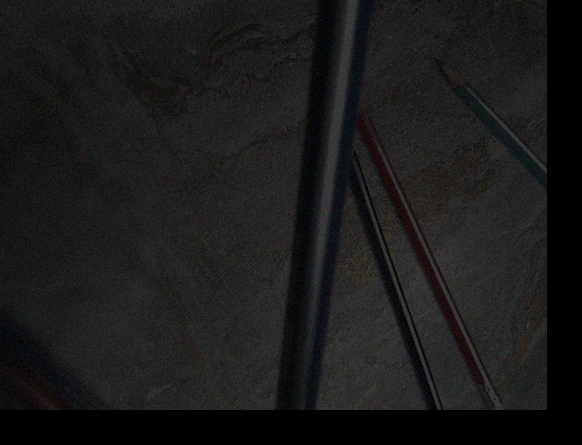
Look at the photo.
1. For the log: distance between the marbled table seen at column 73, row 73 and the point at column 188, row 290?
about 11.2 centimeters
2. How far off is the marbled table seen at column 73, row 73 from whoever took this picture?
about 20.7 centimeters
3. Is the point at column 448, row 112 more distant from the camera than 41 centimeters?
nope
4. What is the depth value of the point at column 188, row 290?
about 21.0 centimeters
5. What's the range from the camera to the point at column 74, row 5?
about 20.8 centimeters
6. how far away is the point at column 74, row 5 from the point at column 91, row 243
about 10.6 centimeters
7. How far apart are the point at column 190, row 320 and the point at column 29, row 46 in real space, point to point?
about 14.4 centimeters
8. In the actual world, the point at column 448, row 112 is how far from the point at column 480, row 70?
about 2.8 centimeters
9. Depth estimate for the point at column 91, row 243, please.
about 20.6 centimeters
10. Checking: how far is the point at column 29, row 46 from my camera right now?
about 20.5 centimeters
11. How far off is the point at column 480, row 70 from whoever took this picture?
about 23.0 centimeters
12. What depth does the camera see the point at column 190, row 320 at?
about 21.0 centimeters
